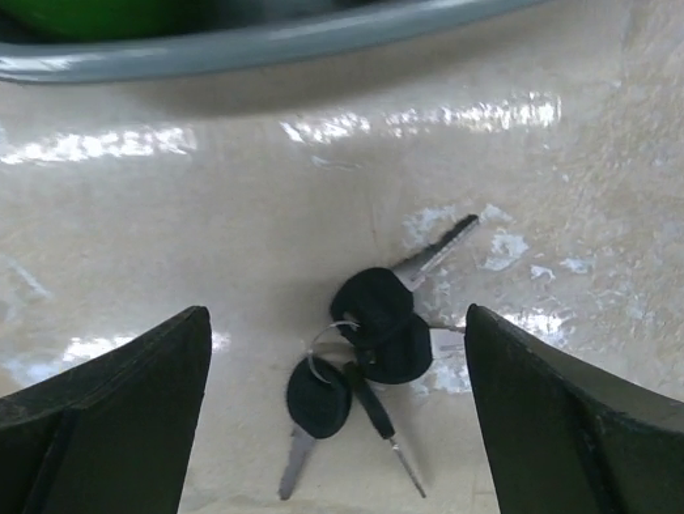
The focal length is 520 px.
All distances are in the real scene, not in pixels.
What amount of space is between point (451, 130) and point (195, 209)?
0.317 ft

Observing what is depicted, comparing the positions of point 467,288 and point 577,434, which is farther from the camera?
point 467,288

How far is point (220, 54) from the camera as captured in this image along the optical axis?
0.12 metres

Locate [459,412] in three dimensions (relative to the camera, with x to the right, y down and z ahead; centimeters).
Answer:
(4.6, 6.0, 20.0)

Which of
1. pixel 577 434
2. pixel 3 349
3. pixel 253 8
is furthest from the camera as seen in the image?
pixel 3 349

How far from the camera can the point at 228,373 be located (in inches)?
7.80

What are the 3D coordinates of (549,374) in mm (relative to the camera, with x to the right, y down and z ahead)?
(37, 21, 92)

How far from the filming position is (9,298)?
194 mm

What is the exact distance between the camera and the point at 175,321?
0.422 feet

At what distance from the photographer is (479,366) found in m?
0.13

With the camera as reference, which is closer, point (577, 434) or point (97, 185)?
point (577, 434)

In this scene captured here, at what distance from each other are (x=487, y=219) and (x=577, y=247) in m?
0.04

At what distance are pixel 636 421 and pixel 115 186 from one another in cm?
17.7

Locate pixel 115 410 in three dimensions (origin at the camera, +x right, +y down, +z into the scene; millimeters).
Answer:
(-38, 26, 86)

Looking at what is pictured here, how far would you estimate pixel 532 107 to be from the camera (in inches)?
7.10

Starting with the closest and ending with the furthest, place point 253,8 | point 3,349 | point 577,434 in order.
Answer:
point 577,434 → point 253,8 → point 3,349

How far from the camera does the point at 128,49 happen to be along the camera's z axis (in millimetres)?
118

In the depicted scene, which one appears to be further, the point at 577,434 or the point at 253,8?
the point at 253,8

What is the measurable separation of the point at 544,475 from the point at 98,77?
12.7 cm

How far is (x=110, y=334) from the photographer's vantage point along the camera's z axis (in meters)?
0.20

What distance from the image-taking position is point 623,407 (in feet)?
0.24

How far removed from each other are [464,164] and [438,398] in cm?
8.9

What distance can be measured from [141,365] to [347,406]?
0.10 metres
